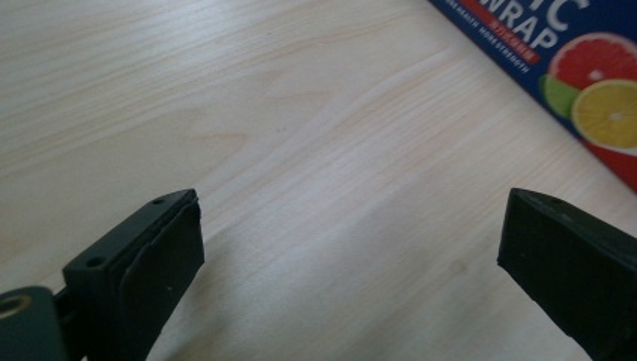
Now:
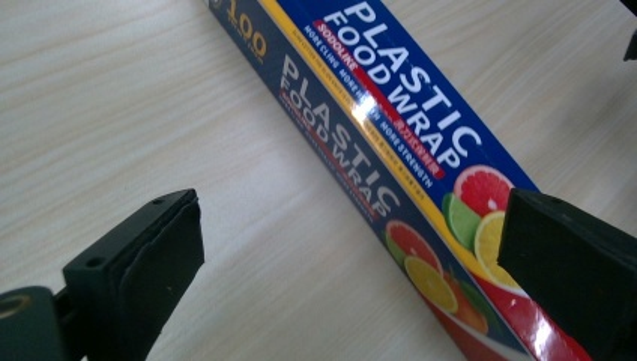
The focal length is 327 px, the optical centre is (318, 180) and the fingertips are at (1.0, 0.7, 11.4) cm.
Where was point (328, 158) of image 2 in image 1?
[471, 16]
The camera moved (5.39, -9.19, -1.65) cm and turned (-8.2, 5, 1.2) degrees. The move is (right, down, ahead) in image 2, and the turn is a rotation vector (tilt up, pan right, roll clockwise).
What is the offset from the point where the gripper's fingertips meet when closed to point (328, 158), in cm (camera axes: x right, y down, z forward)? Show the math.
Same point in image 1: (471, 16)
Lens distortion: small
Without the rotation = (471, 16) rotated by (8.2, -5, -1.2) degrees = (445, -43)
Disparity in y = -43 - 158 = -201 px
Pixels from centre = -43 - 180 = -223 px
Depth = (focal length * move down - pixels from centre * move ahead) / disparity = (327 * (-9.19) - (-223) * (-1.65)) / (-201) = (-3005.13 - 367.95) / (-201) = -3373.08 / (-201) = 16.8 cm
Right of the camera = (x - centre x) * depth / focal length = (328 - 318) * 16.8 / 327 = 0.5 cm
Down from the camera = (y - centre y) * depth / focal length = (158 - 180) * 16.8 / 327 = -1.1 cm
From the fingertips = (right, down, depth) - fingertips = (0.5, -1.1, 16.8) - (1.0, 0.7, 11.4) = (-0.5, -1.8, 5.4) cm
If I closed now, would that point be between the fingertips? no
